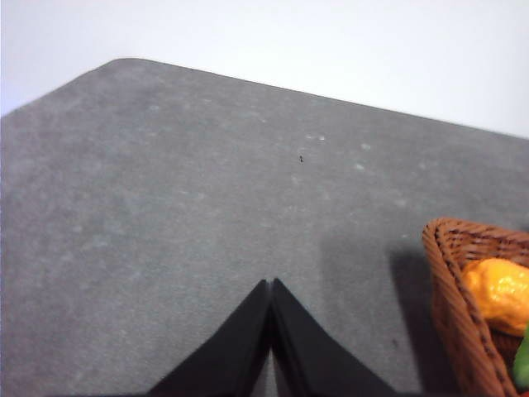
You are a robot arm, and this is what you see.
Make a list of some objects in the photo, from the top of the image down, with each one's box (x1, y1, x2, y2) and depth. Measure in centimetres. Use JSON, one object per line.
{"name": "brown wicker basket", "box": [422, 218, 529, 396], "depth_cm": 19.0}
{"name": "orange bell pepper", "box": [462, 258, 529, 337], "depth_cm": 25.3}

